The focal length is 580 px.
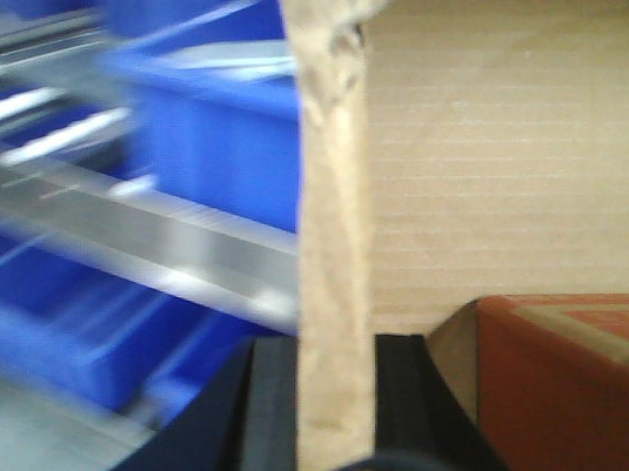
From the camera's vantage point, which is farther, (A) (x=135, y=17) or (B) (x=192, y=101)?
(A) (x=135, y=17)

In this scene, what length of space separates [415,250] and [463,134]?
5.9cm

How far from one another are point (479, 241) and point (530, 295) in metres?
0.03

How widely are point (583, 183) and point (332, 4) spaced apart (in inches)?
9.20

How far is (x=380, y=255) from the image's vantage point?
0.898ft

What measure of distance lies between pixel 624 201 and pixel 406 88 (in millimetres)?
116

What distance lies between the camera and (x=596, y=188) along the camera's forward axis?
271mm

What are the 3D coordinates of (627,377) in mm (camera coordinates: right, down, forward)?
(91, 41, 172)

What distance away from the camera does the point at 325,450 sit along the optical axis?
0.08 metres

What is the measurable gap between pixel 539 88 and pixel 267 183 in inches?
11.88

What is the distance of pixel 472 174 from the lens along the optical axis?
0.883ft

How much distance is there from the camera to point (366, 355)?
0.253ft

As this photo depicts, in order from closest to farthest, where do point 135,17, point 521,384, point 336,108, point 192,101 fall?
1. point 336,108
2. point 521,384
3. point 192,101
4. point 135,17

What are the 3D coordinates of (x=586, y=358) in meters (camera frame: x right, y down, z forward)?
(0.088, 0.040, 0.191)

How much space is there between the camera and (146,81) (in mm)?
519

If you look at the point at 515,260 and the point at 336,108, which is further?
the point at 515,260

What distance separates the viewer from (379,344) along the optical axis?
102 mm

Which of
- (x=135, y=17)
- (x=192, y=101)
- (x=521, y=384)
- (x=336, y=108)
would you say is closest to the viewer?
(x=336, y=108)

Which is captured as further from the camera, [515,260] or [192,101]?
[192,101]

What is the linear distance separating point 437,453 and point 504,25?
23.7 centimetres

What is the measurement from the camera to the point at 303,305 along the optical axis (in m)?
0.08

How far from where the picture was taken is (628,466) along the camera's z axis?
0.18 metres

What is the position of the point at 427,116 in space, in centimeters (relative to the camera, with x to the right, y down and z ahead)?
(5.3, -5.6, 26.8)
